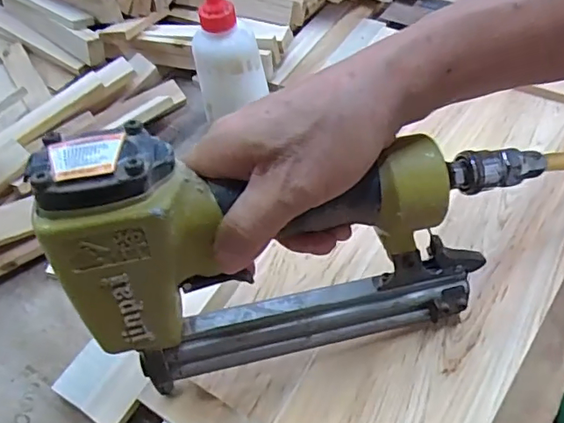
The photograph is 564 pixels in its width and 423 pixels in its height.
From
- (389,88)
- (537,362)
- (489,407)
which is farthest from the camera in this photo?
(537,362)

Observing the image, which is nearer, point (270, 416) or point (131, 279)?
point (131, 279)

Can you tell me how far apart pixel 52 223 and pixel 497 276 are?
290mm

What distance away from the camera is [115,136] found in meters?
0.239

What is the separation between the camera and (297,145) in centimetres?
22.6

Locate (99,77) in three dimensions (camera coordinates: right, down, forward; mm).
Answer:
(-174, -128, 508)

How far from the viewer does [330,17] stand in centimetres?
59.2

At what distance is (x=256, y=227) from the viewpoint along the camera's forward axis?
0.769ft

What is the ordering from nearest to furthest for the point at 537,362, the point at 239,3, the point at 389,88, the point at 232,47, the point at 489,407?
the point at 389,88, the point at 489,407, the point at 537,362, the point at 232,47, the point at 239,3

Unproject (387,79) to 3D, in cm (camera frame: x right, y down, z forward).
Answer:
(4.5, -5.6, 22.4)

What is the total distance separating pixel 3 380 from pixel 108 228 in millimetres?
224

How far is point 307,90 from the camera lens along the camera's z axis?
0.233m

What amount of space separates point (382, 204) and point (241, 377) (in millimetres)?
160

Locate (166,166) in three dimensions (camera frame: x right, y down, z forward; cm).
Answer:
(-5.1, -2.0, 23.4)

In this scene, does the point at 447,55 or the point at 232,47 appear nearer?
the point at 447,55

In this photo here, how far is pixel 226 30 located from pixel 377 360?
280 mm

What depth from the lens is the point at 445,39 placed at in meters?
0.233

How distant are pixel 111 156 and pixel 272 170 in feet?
0.224

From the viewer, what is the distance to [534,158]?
287 mm

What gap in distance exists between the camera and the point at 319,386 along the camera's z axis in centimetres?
33.4

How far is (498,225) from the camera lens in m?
0.390

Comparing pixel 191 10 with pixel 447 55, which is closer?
pixel 447 55

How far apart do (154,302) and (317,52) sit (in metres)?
0.385
